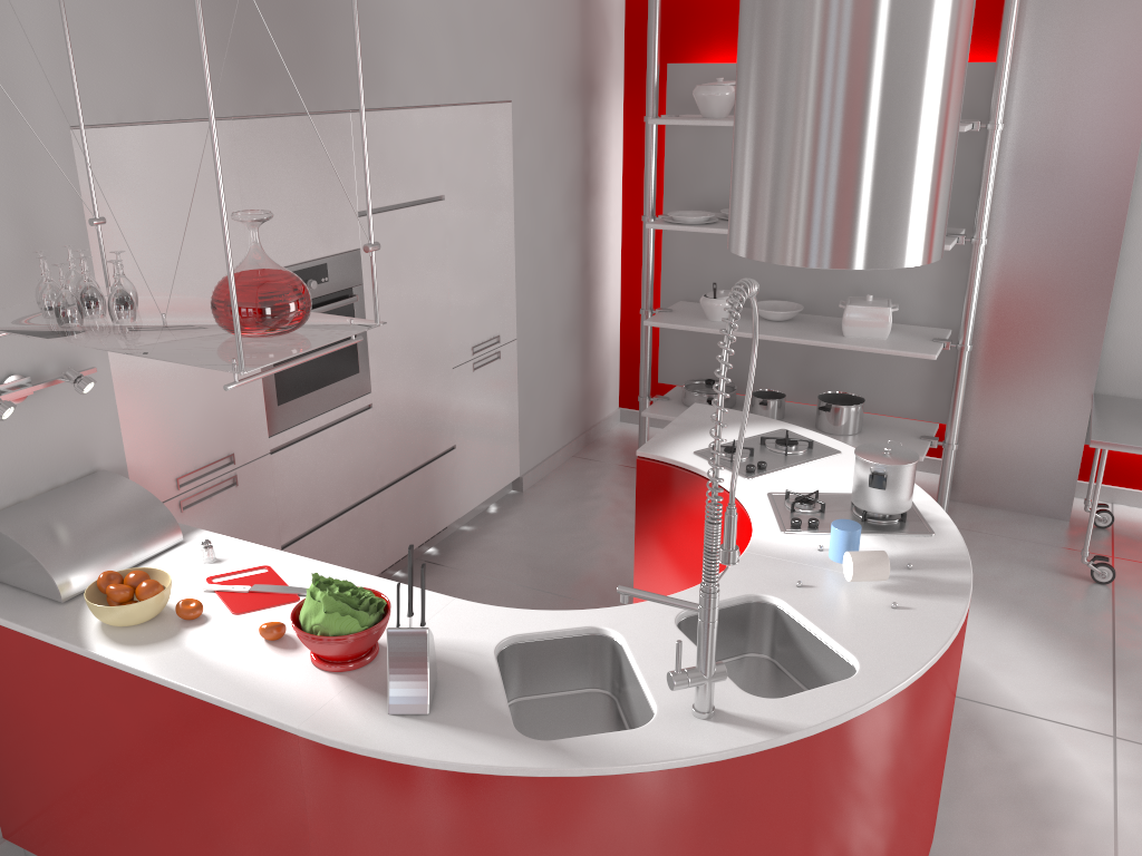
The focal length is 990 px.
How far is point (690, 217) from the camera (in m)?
5.07
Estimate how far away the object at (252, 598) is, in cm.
262.7
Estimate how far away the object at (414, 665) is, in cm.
215.1
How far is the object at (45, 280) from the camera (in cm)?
240.4
